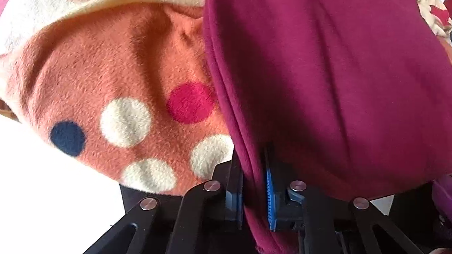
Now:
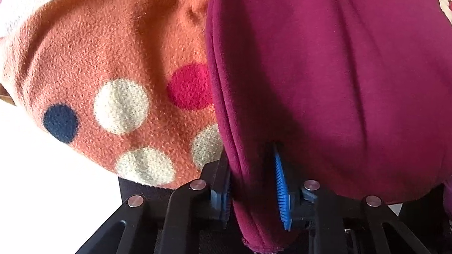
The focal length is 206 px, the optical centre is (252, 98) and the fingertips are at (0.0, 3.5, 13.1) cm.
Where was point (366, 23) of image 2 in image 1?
[344, 36]
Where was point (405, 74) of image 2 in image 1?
[388, 81]
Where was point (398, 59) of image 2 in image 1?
[380, 66]
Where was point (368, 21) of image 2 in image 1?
[347, 34]
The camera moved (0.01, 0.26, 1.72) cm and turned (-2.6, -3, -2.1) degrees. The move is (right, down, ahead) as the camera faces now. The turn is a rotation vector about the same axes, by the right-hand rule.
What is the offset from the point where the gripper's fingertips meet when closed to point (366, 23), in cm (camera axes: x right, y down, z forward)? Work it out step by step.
Match in image 1: (344, 36)
Lens distortion: too large to triangulate
Depth by eye ~ 14.6 cm
Right of the camera ~ 9.6 cm
Down from the camera ~ -6.3 cm
From the fingertips = (right, down, depth) - fingertips = (9.6, -6.3, 14.6) - (0.0, 3.5, 13.1) = (9.6, -9.8, 1.5) cm
Is that point where the fingertips would close? no
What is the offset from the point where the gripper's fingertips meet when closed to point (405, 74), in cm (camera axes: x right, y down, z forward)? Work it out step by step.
Match in image 1: (388, 81)
Lens distortion: too large to triangulate
Depth by eye ~ 13.9 cm
Right of the camera ~ 13.1 cm
Down from the camera ~ -2.0 cm
From the fingertips = (right, down, depth) - fingertips = (13.1, -2.0, 13.9) - (0.0, 3.5, 13.1) = (13.1, -5.5, 0.8) cm
Is that point where the fingertips would close? no
